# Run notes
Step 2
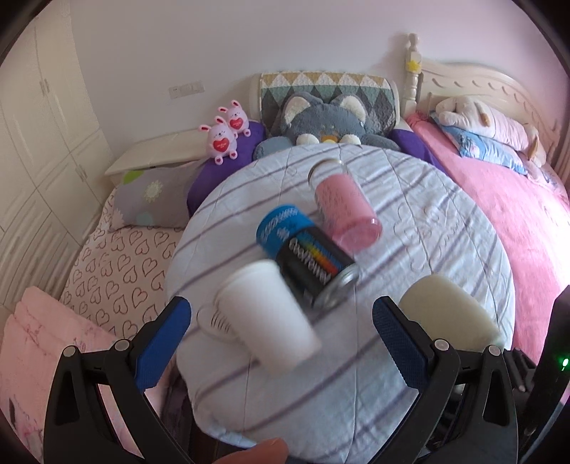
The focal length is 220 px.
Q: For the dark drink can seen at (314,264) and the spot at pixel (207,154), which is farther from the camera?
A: The spot at pixel (207,154)
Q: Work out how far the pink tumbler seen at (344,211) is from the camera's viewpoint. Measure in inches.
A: Approximately 9.5 inches
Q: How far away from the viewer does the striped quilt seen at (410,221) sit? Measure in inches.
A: Approximately 11.7 inches
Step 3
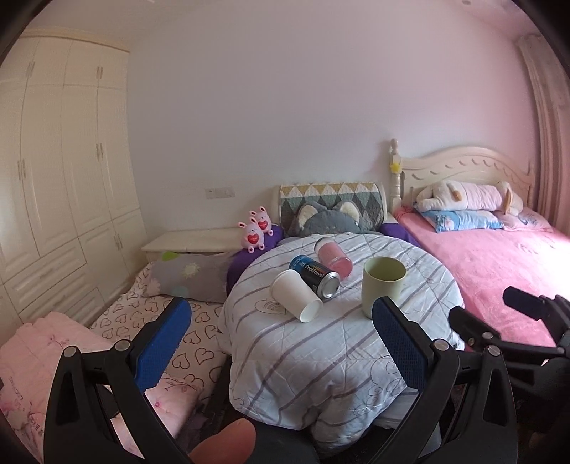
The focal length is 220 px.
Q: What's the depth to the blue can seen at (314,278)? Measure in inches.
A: Approximately 17.3 inches
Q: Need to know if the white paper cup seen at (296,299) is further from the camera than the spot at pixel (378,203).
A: No
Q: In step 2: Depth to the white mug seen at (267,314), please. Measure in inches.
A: Approximately 6.8 inches
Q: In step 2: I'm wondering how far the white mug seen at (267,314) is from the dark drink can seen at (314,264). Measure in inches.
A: Approximately 2.5 inches
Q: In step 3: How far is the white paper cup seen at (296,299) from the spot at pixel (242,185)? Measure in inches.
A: Approximately 54.2 inches
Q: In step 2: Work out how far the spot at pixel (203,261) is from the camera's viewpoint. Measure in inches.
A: Approximately 11.1 inches
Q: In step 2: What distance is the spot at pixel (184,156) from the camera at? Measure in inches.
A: Approximately 41.6 inches
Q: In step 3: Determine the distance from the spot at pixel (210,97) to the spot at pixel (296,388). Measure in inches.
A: Approximately 72.3 inches
